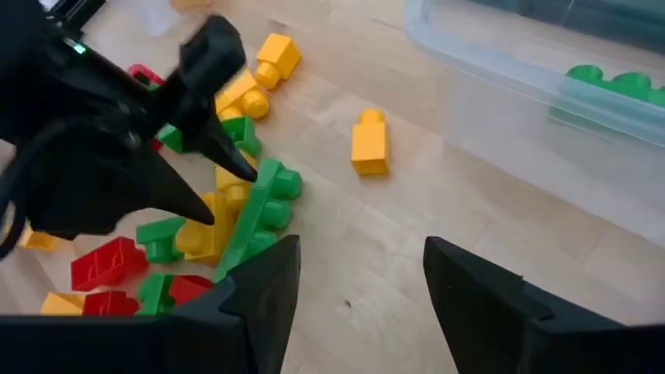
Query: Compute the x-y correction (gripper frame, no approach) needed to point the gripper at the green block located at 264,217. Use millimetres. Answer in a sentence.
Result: Aligning the claw with the green block located at 264,217 in the tool frame takes 76 mm left and 80 mm down.
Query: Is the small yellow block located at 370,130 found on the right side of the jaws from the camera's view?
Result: Yep
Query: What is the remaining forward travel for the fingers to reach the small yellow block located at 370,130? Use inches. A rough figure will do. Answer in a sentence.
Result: Ignoring sideways offset, the small yellow block located at 370,130 is ahead of the fingertips along the approach axis by 8 in.
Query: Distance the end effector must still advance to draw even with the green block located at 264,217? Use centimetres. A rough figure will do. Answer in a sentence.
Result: Along the tool axis, the green block located at 264,217 sits beyond the tool tip by 19 cm.
